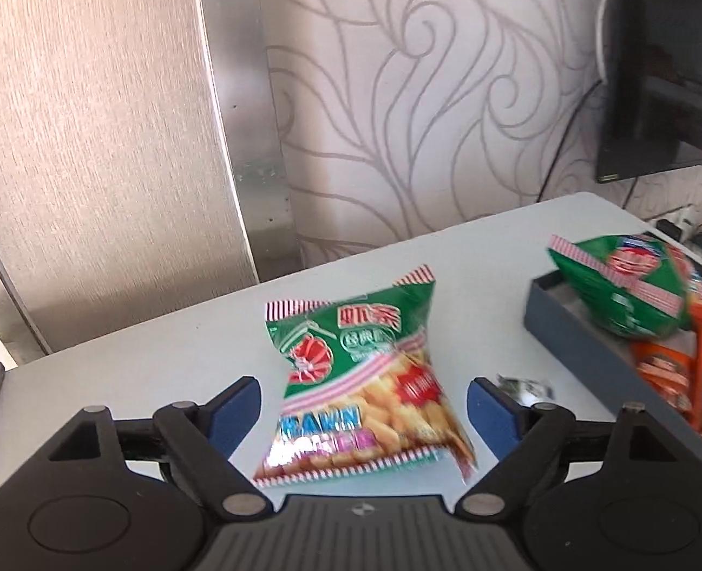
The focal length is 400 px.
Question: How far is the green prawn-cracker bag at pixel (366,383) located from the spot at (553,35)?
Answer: 22.0 inches

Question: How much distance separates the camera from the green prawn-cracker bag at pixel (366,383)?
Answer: 7.2 inches

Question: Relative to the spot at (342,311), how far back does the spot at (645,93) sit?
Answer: 9.5 inches

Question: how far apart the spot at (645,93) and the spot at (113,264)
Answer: 29.7 inches

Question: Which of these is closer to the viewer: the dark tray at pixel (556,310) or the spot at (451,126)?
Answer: The dark tray at pixel (556,310)

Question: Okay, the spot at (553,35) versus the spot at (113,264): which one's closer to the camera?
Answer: The spot at (113,264)

